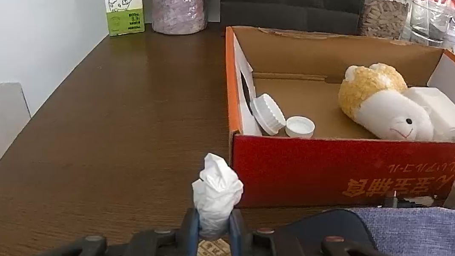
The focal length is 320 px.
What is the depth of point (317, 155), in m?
0.204
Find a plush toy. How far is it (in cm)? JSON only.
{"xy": [370, 92], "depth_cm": 29.6}
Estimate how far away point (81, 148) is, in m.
0.307
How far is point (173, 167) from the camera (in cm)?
28.7
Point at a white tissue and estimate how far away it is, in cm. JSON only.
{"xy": [218, 188], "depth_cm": 14.5}
